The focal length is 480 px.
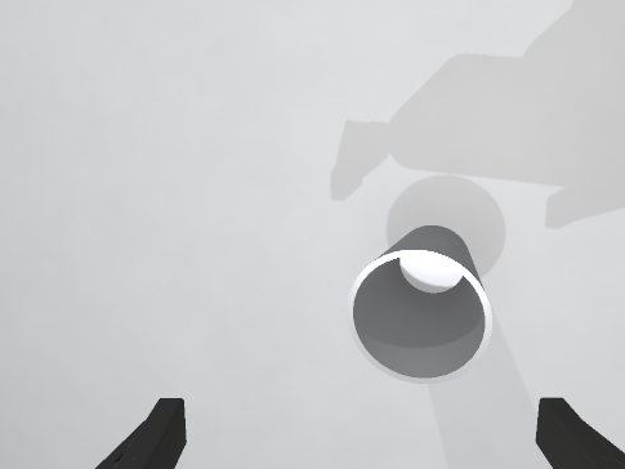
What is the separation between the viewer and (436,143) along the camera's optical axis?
0.909ft

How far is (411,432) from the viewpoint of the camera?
0.330 m

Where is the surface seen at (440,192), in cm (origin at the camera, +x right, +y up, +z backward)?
(7.7, 2.5, -28.3)

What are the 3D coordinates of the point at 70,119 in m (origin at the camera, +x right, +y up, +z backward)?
(-0.176, 0.084, -0.355)

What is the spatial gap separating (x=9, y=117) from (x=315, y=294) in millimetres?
269

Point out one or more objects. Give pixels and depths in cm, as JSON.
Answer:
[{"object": "cup", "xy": [422, 308], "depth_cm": 27.9}]

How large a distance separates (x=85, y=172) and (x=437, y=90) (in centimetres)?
26.0

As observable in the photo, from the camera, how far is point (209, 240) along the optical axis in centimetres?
34.3

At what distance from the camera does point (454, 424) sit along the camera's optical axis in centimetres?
31.9

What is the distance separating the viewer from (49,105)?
0.358 m

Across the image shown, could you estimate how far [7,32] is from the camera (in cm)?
35.4

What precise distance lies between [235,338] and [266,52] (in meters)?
0.202

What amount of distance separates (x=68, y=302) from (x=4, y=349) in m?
0.096

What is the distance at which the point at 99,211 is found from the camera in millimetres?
368

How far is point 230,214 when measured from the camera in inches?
13.11
